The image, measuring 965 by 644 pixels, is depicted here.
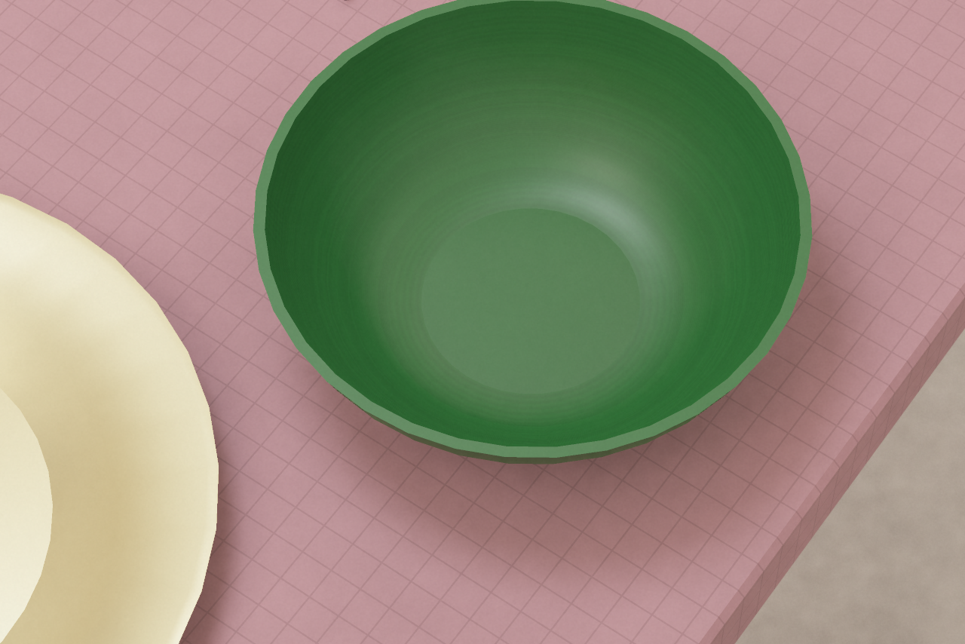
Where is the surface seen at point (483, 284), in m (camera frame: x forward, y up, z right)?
(0.790, 0.010, 0.000)

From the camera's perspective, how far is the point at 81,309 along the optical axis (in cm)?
77.5

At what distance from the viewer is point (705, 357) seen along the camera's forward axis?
763 millimetres

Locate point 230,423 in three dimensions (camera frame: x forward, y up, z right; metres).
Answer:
(0.772, -0.027, -0.067)

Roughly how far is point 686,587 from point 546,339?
0.080m

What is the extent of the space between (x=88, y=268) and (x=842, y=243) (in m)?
0.205

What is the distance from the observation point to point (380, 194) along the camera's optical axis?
793 millimetres

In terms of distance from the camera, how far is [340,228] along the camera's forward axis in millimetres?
783

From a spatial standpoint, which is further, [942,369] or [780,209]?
[942,369]

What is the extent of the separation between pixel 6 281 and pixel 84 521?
0.245ft

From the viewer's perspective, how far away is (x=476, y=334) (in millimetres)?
781

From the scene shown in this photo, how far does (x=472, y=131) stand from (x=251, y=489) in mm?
119

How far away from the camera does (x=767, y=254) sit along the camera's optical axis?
2.505ft

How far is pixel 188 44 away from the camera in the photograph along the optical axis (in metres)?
0.837

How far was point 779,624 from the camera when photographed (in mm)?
1736

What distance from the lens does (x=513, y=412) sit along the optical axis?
0.768 m

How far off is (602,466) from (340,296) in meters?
0.083

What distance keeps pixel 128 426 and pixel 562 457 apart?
4.71 inches

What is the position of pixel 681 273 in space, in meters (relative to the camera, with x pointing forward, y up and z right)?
(0.788, 0.013, 0.054)
